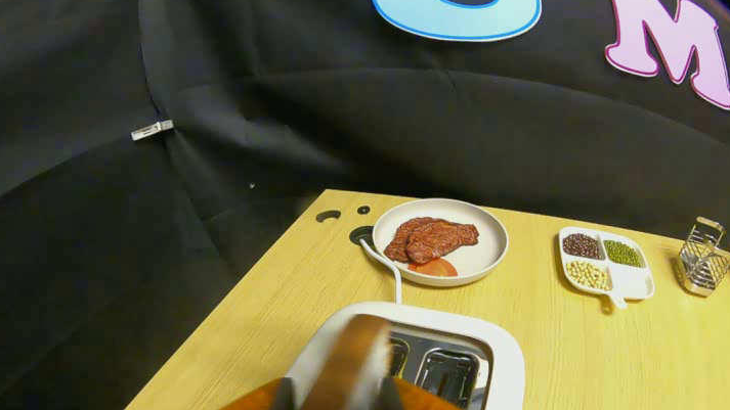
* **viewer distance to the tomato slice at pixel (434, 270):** 45 centimeters.
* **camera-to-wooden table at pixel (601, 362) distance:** 27 centimeters.
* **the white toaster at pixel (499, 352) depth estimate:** 15 centimeters.
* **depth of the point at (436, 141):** 62 centimeters.
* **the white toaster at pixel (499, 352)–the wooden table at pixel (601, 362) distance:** 27 centimeters.
